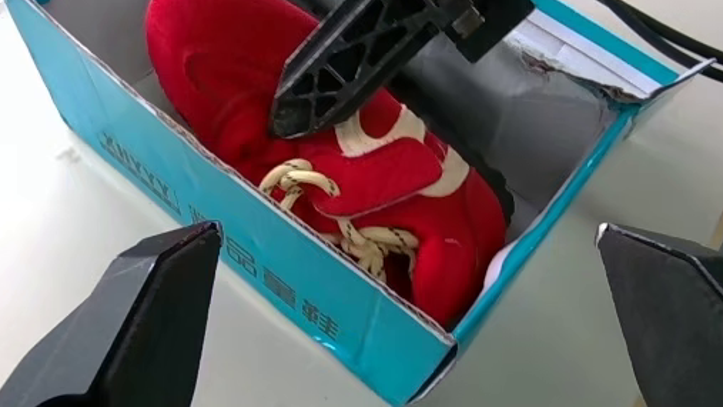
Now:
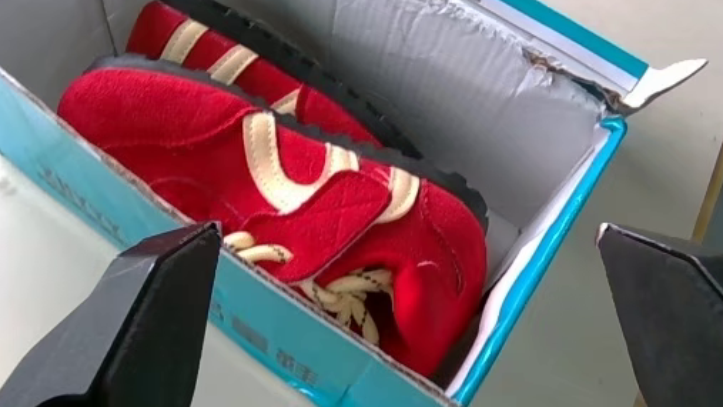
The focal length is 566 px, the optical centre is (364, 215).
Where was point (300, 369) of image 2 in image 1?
[323, 320]
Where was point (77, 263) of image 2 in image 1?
[128, 227]
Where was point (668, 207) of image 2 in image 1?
[693, 197]
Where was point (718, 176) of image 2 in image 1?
out of view
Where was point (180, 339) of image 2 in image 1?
on the gripper
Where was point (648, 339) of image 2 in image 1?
on the gripper
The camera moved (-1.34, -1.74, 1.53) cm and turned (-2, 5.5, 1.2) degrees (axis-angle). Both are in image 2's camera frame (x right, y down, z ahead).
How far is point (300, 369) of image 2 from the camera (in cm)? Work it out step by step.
Same point in image 1: (323, 320)
Lens distortion: small
Corrected for the turn = (323, 320) rotated by (2, -5.5, -1.2) degrees = (270, 302)
Parallax in y = 302 − 369 = -67 px
Pixels from centre = 302 − 215 = 87 px
Depth = (focal length × move down − pixels from centre × move ahead) / parallax = (566 × (-1.74) − 87 × 1.53) / (-67) = (-984.84 − 133.11) / (-67) = -1117.95 / (-67) = 16.7 cm
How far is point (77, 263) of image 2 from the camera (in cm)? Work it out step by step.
Same point in image 1: (128, 227)
Lens distortion: small
Corrected for the turn = (128, 227) rotated by (2, -5.5, -1.2) degrees = (62, 213)
Parallax in y = 213 − 263 = -50 px
Pixels from centre = 213 − 215 = -2 px
Depth = (focal length × move down − pixels from centre × move ahead) / parallax = (566 × (-1.74) − (-2) × 1.53) / (-50) = (-984.84 − (-3.06)) / (-50) = -981.78 / (-50) = 19.6 cm
